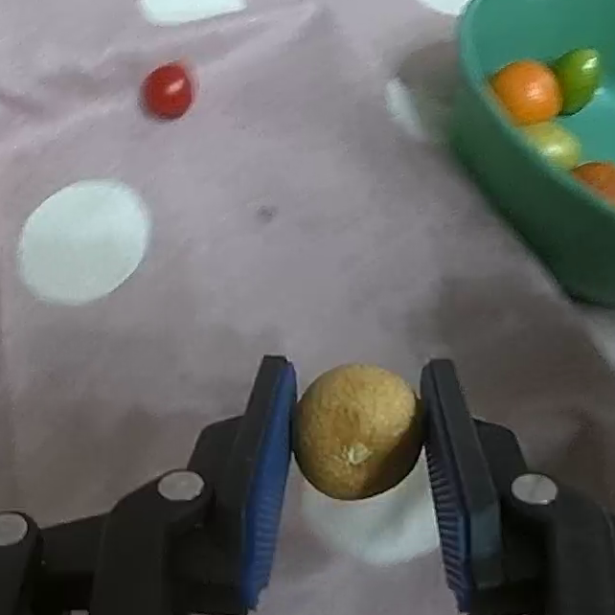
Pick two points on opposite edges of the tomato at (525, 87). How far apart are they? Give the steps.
Real span ≈ 3.7 cm
Opposite edges: (510, 63), (547, 119)
Span in the image = √((547 − 510)² + (119 − 63)²) = 67 px
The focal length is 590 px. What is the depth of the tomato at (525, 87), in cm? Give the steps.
Distance = focal length × real span / span in the image = 590 × 3.7 / 67 = 32.6 cm
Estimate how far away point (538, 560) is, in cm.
6.6
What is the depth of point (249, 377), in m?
0.228
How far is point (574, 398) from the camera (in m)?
0.202
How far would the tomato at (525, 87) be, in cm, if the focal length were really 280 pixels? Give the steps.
Distance = focal length × real span / span in the image = 280 × 3.7 / 67 = 15.5 cm
